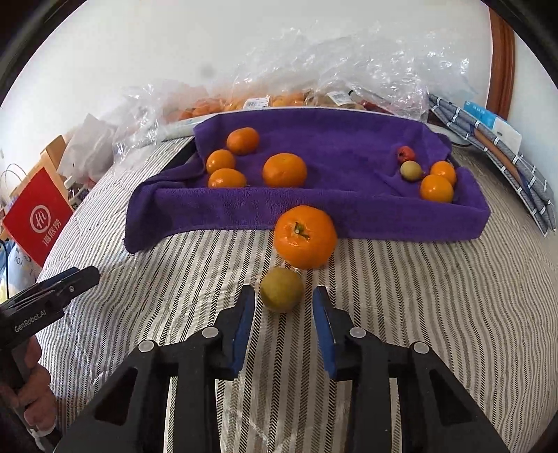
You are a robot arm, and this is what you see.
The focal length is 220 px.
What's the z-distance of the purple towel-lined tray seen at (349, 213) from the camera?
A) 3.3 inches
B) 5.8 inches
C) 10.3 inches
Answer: B
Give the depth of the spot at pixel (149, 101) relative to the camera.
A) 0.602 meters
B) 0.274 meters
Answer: B
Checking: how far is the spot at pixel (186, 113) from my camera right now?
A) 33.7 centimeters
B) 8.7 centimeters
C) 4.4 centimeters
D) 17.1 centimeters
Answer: A
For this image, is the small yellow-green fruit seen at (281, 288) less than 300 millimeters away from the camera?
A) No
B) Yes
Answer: B
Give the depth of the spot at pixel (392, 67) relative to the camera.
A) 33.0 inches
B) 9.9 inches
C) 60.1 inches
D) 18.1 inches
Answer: B
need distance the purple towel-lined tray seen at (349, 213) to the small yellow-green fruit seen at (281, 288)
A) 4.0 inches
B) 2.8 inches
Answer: B
